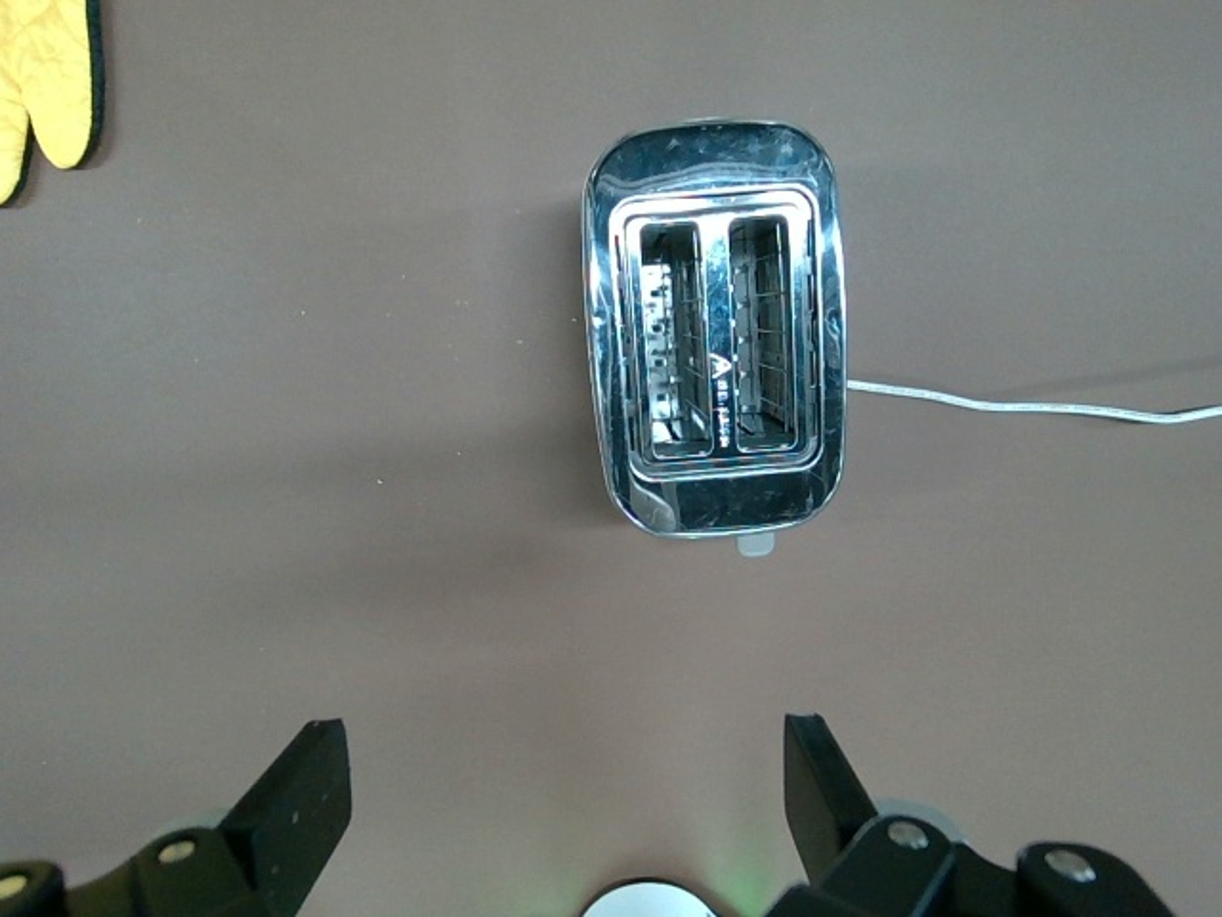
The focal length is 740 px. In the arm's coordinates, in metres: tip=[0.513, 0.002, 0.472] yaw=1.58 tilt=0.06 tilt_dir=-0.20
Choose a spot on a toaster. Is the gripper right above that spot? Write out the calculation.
Toaster: pixel (722, 352)
Going straight down, the gripper lands at: (600, 470)
Gap right in the picture ≈ 0.075 m
Gap up in the picture ≈ 0.072 m
Picture right, in the arm's axes = (cos(yaw), sin(yaw)) = (cos(1.58), sin(1.58)) = (-0.009, 1.000)
Picture up, in the arm's axes = (-sin(yaw), cos(yaw)) = (-1.000, -0.009)
Move = gap right × picture right + gap up × picture up = 0.075 × (-0.009, 1.000) + 0.072 × (-1.000, -0.009) = (-0.073, 0.074) m
Target = tip + move = (0.513, 0.002) + (-0.073, 0.074) = (0.440, 0.076) m
Length of the move = √((-0.073)² + 0.074²) = 0.104 m
Lined up (within 0.02 m)? 0.104 ≥ 0.02, so no
